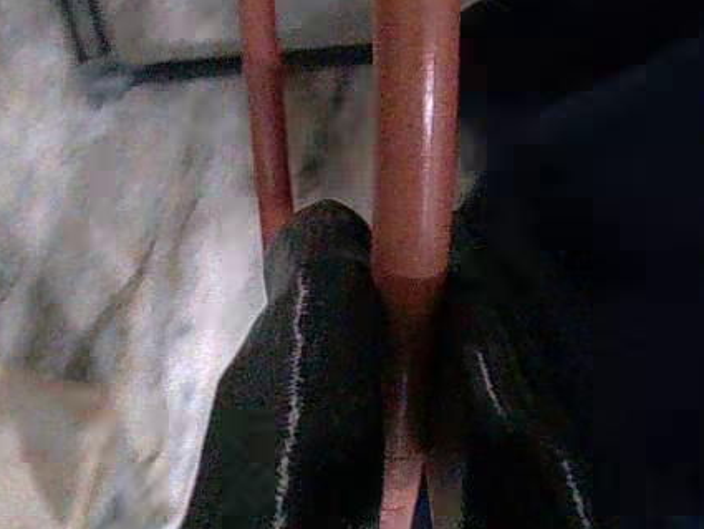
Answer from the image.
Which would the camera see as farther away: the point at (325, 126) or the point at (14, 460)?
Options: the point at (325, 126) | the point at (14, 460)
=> the point at (325, 126)
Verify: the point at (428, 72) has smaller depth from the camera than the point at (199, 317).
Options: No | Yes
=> Yes
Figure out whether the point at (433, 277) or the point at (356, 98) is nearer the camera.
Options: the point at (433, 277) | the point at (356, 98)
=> the point at (433, 277)
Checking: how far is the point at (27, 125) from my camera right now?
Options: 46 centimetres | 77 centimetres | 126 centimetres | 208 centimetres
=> 77 centimetres
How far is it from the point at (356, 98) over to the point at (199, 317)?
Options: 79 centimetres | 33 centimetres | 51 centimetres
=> 33 centimetres
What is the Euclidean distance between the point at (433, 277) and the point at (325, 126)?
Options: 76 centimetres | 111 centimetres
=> 76 centimetres
